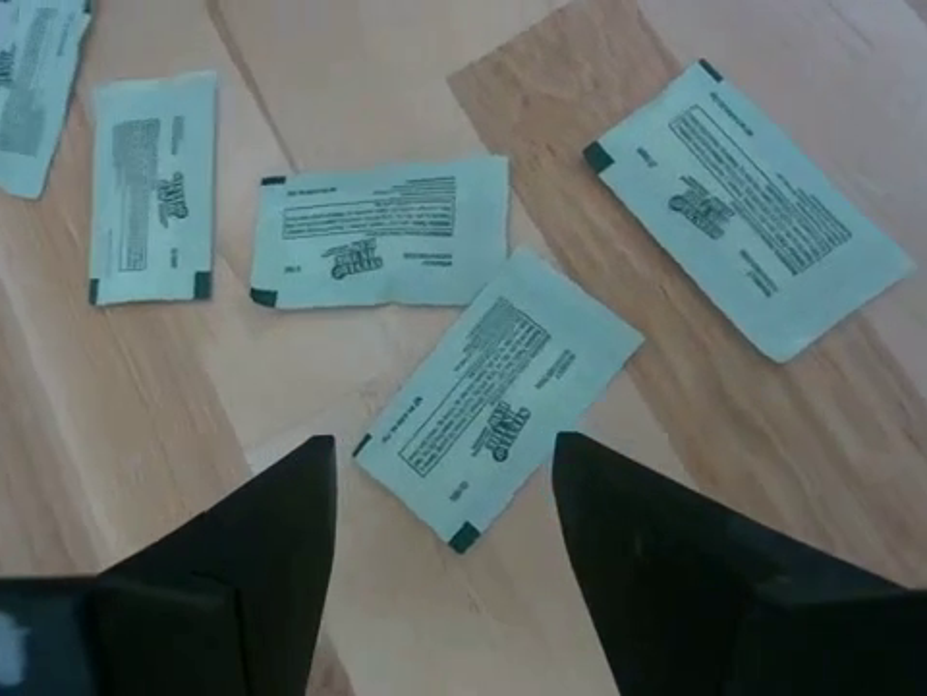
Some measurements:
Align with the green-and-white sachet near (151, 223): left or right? Going by the photo, left.
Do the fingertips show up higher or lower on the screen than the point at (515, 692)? In the image, the fingertips appear higher than the point at (515, 692).
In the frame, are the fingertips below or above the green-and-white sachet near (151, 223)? In the frame, the fingertips are below the green-and-white sachet near (151, 223).
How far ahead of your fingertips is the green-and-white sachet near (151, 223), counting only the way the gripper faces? Close to 0.070 m.
